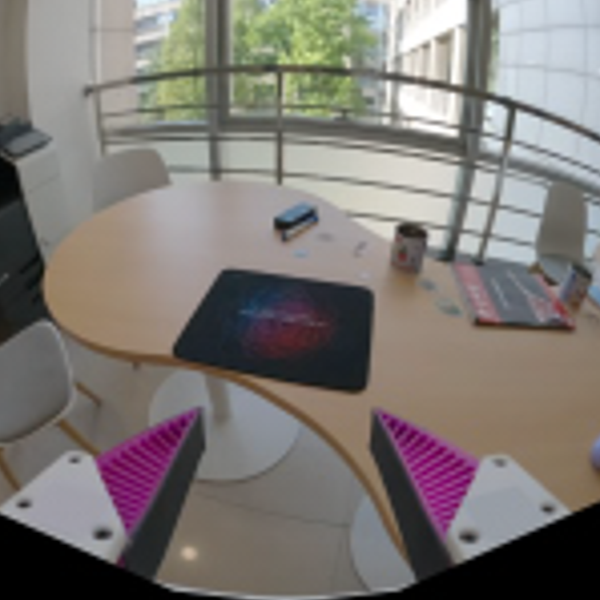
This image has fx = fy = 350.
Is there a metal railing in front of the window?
Yes, a metal railing runs along the window.
I'd like to know how much farther the dark mouse mat near (275,328) is than pixel (324,384) from where the camera is. (in centimeters) Answer in JSON.
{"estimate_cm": 8.8}
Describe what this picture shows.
A gripper with two pink-ribbed fingers faces a curved wooden table holding a dark mat, a stapler-like object, cup-shaped containers and a red and grey book or magazine, with chairs around it and a railing and windows behind.
How far would I have to move to get from pixel (557,336) to the dark mouse mat near (275,328) in a straight line, in centimeters? Answer in JSON.
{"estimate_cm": 56.3}
The point near (513,291) is how far from the camera, in centimeters? Answer in JSON.
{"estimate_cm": 67.3}
What depth does the camera see pixel (126,138) at, in centimeters? Answer in JSON.
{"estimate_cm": 206.0}
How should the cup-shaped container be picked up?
Grip its sides and keep it upright.
